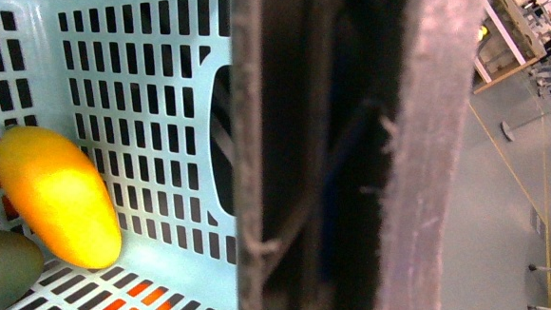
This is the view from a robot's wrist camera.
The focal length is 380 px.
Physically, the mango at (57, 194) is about 12 cm in length.
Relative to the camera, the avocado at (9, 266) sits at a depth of 25 cm.
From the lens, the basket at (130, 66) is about 26 cm away.
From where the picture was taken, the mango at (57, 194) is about 26 cm away.
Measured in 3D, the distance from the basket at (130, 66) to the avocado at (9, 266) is 16 cm.
